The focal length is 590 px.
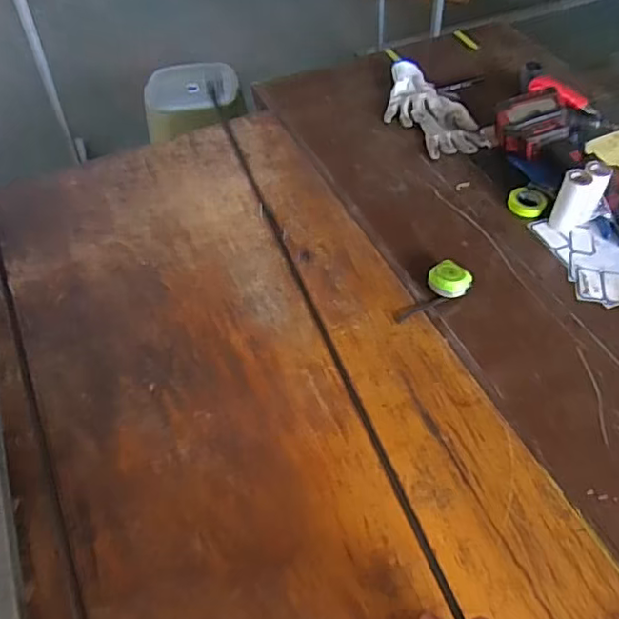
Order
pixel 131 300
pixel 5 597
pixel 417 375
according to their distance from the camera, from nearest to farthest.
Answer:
pixel 5 597, pixel 417 375, pixel 131 300

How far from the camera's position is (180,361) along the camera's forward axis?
2.838 feet

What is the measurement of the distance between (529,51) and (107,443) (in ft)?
4.39

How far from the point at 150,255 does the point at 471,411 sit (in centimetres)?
58.5

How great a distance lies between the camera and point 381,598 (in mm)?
647

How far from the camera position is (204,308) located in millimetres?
924

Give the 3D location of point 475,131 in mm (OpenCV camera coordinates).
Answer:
(340, -363, 1202)

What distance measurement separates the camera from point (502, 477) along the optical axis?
2.406 ft

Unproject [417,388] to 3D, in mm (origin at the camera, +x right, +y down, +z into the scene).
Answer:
(151, 110, 824)

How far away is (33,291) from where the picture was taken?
948mm

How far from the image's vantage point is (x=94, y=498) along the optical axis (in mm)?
727

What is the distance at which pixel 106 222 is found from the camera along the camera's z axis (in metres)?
1.07

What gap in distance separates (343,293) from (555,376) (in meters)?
0.34

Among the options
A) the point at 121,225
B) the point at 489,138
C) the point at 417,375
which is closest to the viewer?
the point at 417,375

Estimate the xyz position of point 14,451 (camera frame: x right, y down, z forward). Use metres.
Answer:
(-0.391, 0.189, 0.779)

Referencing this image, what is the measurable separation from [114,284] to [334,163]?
0.49 meters

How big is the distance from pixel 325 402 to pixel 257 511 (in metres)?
0.17

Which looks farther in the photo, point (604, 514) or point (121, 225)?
point (121, 225)

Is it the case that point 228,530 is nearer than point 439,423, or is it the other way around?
point 228,530

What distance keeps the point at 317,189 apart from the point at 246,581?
0.71 meters

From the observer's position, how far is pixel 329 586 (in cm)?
66.1

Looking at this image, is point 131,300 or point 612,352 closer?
point 612,352

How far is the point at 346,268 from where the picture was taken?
0.98 meters
